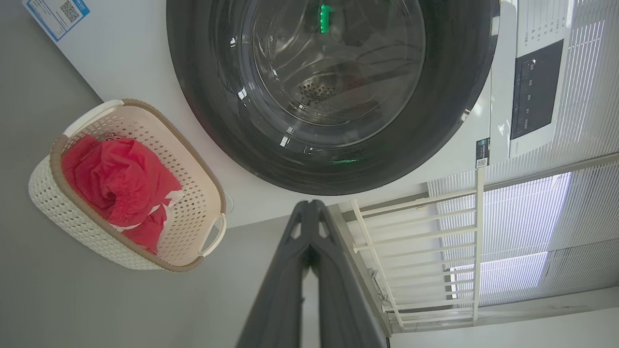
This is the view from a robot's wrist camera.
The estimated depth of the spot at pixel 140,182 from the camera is 341 millimeters.
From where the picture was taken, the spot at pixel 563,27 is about 328 millimeters away.
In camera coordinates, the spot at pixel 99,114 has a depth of 335 millimeters.
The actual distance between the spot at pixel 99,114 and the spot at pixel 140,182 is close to 121 millimeters.
